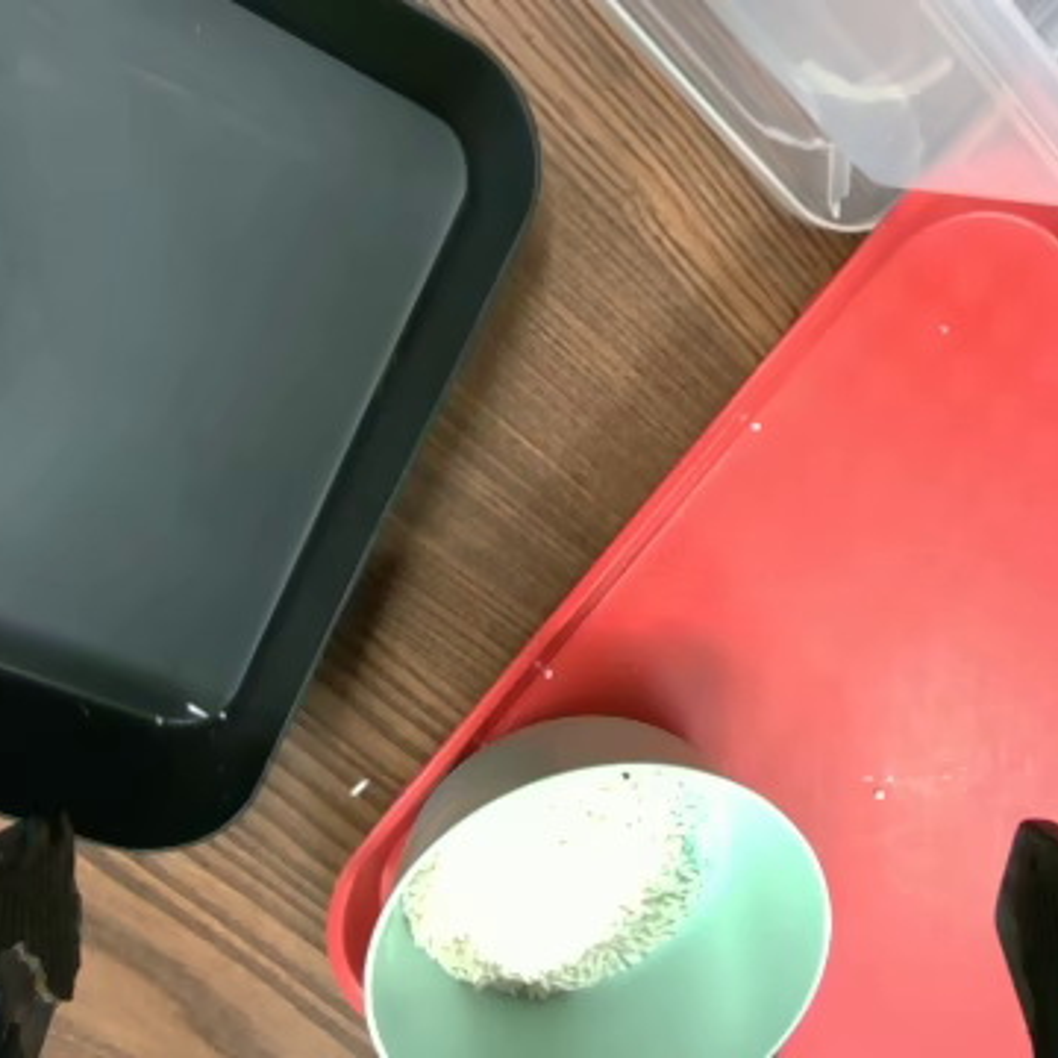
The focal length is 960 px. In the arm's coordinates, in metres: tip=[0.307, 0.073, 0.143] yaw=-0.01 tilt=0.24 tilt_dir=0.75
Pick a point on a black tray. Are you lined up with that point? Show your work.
Black tray: at (57, 260)
Spot straight below the gripper: (437, 489)
Gap right in the picture ~ -0.083 m
Gap up in the picture ~ 0.055 m
Picture right, in the arm's axes = (cos(yaw), sin(yaw)) = (cos(-0.01), sin(-0.01)) = (1.000, -0.010)
Picture up, in the arm's axes = (-sin(yaw), cos(yaw)) = (0.010, 1.000)
Move = gap right * picture right + gap up * picture up = -0.083 * (1.000, -0.010) + 0.055 * (0.010, 1.000) = (-0.082, 0.056) m
Target = tip + move = (0.307, 0.073) + (-0.082, 0.056) = (0.225, 0.129) m
Distance to move = sqrt((-0.082)**2 + 0.056**2) = 0.099 m
Lined up (within 0.02 m)? 0.099 >= 0.02, so no
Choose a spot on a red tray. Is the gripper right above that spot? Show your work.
Red tray: at (1018, 583)
Spot straight below the gripper: (437, 489)
Gap right in the picture ~ 0.168 m
Gap up in the picture ~ -0.033 m
Picture right, in the arm's axes = (cos(yaw), sin(yaw)) = (cos(-0.01), sin(-0.01)) = (1.000, -0.010)
Picture up, in the arm's axes = (-sin(yaw), cos(yaw)) = (0.010, 1.000)
Move = gap right * picture right + gap up * picture up = 0.168 * (1.000, -0.010) + (-0.033) * (0.010, 1.000) = (0.168, -0.035) m
Target = tip + move = (0.307, 0.073) + (0.168, -0.035) = (0.475, 0.038) m
Distance to move = sqrt(0.168**2 + (-0.035)**2) = 0.172 m
Lined up (within 0.02 m)? 0.172 >= 0.02, so no
